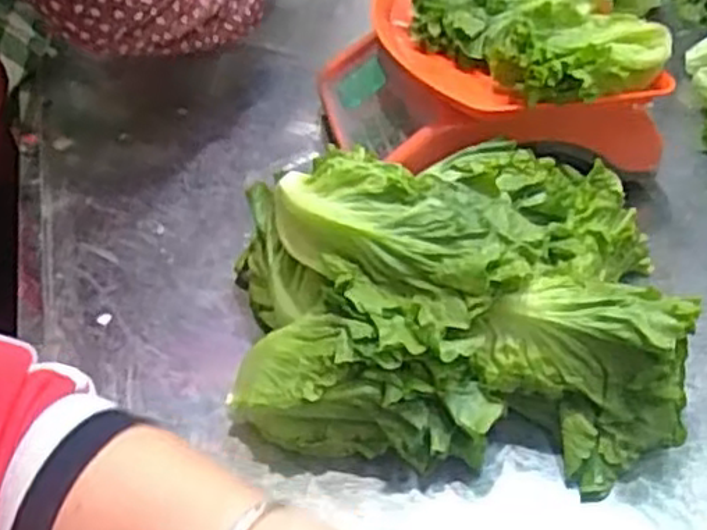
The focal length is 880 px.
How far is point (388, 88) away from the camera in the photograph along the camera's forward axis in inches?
33.68

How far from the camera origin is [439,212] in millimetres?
616

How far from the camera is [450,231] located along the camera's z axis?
0.613 metres

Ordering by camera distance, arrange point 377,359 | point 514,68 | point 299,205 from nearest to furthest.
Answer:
1. point 377,359
2. point 299,205
3. point 514,68

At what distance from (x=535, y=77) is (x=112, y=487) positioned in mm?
495

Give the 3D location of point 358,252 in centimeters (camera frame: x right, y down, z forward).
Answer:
(0.5, -0.8, 61.5)

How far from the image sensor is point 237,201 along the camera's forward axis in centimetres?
84.9

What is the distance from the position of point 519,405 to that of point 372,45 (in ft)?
1.430

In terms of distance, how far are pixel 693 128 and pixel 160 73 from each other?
63.6 cm

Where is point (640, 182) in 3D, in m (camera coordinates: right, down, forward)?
(0.283, -0.081, 0.836)

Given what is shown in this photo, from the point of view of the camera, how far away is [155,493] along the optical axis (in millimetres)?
323

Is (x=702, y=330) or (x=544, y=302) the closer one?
(x=544, y=302)

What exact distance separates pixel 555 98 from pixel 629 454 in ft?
0.965

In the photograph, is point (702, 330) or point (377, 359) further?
point (702, 330)

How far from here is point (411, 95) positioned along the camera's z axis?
817mm

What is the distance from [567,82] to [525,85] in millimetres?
39

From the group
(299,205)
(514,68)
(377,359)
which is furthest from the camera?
(514,68)

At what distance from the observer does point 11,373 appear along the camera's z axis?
361mm

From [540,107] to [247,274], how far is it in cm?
28.2

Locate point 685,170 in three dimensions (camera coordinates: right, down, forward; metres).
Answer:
(0.351, -0.100, 0.892)

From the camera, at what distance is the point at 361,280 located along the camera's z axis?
610mm

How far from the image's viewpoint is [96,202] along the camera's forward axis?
33.30 inches

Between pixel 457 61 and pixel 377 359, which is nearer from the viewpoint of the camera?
pixel 377 359
